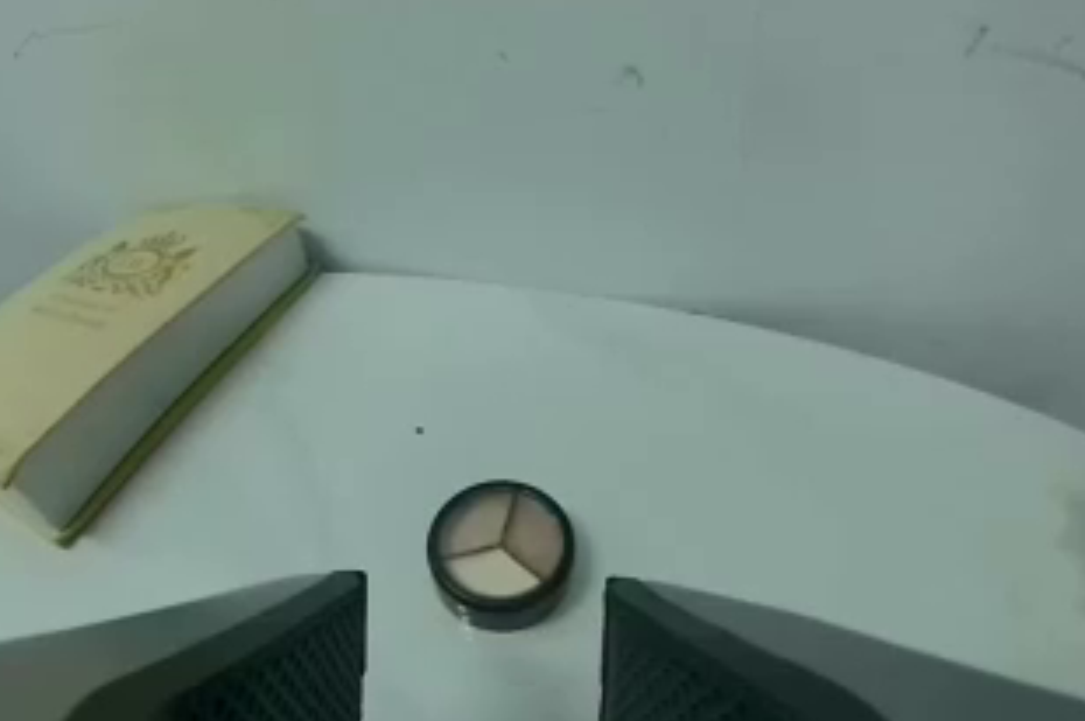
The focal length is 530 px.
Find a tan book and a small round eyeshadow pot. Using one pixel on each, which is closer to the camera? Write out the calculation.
Tan book: at (64, 390), depth ≈ 19.5 cm
Small round eyeshadow pot: at (498, 547), depth ≈ 17.1 cm
Depths: 17.1 < 19.5
Closer to the camera: small round eyeshadow pot
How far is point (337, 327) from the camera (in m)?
0.30
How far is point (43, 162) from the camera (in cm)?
36.6
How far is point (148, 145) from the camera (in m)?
0.33
